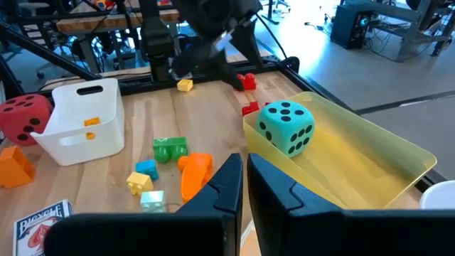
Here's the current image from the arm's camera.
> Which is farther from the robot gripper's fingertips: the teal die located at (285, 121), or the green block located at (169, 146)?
the green block
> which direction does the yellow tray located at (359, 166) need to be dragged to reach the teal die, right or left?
left
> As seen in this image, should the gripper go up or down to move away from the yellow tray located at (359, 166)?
up
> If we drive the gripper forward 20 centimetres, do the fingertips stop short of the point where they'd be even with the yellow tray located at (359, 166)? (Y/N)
Y
